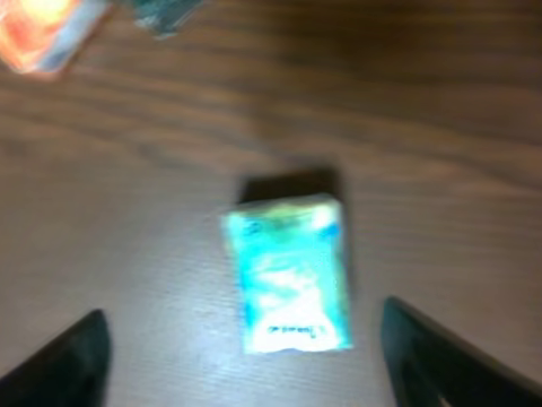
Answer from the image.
If you slide a card upward over the picture from the bottom, which of the orange packet near 34,32 or the green packet near 282,232 disappears sooner?
a. the green packet
b. the orange packet
Answer: a
Which should a helper touch first if told to work through the objects from right to left in this photo, the orange packet near 34,32 or the green packet near 282,232?
a. the orange packet
b. the green packet
Answer: b
In image terms, which way, left or right, should the gripper shift to go from the orange packet near 34,32 over to the green packet near 282,232?
a. right
b. left
Answer: a
